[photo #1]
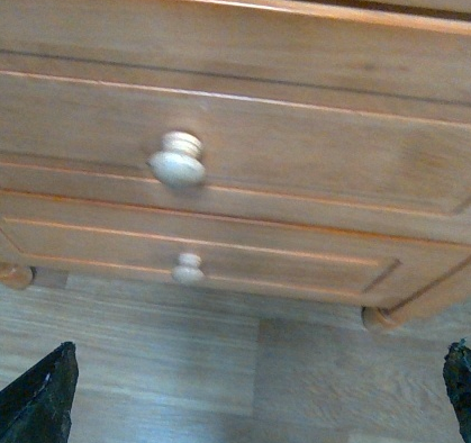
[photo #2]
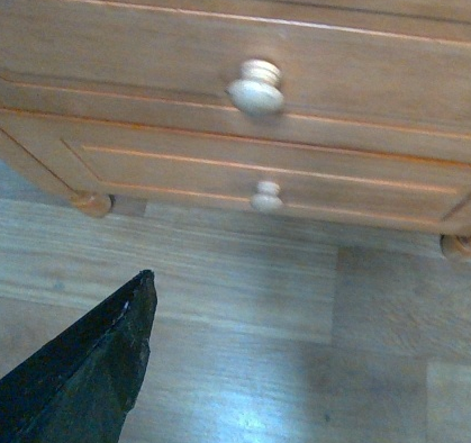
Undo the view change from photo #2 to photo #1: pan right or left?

Left.

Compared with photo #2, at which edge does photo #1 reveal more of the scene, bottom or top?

Top.

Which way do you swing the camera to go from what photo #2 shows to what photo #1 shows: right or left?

Right.

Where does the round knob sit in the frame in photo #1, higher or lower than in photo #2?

Lower.

